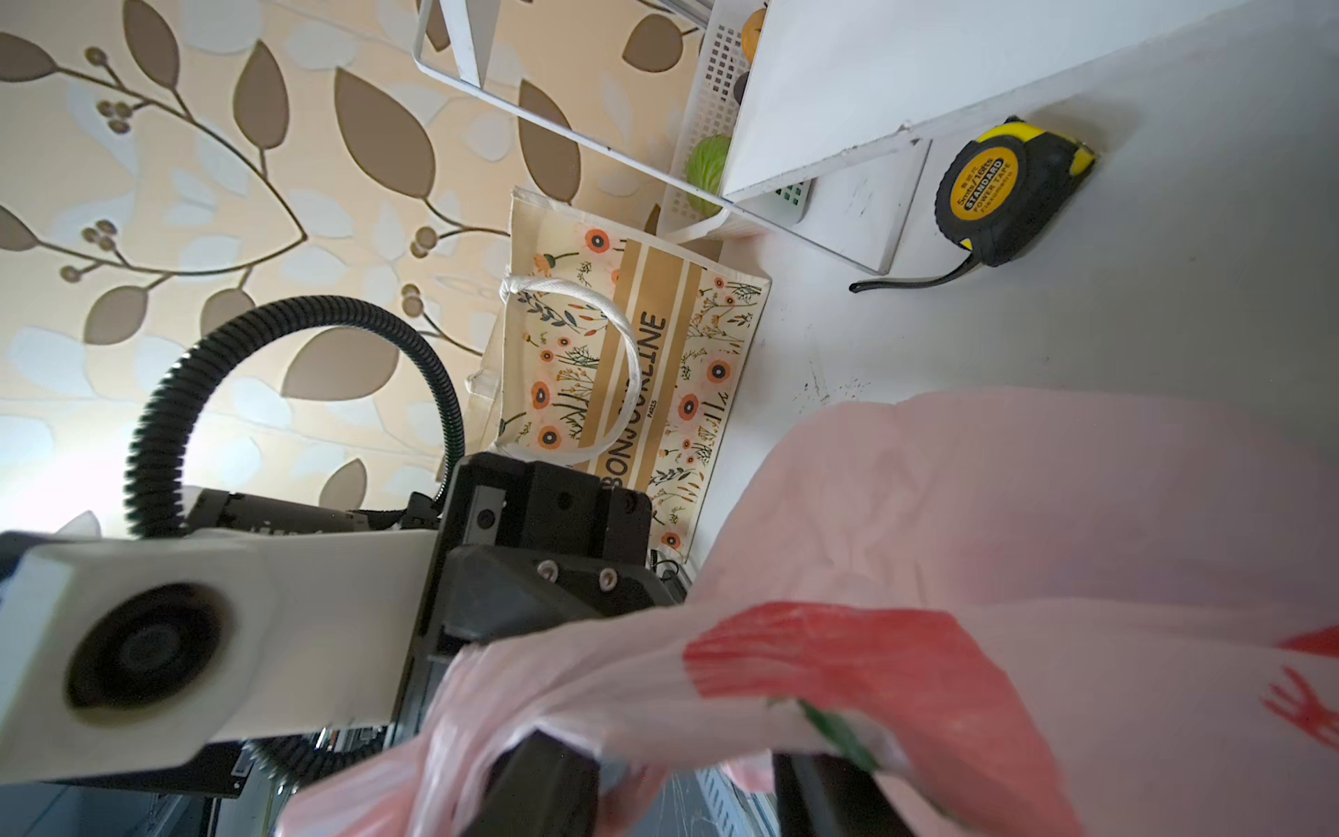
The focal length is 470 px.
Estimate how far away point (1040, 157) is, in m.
0.264
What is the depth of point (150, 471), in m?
0.104
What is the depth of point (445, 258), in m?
0.670
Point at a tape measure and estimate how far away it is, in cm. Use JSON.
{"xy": [1020, 169], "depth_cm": 27.2}
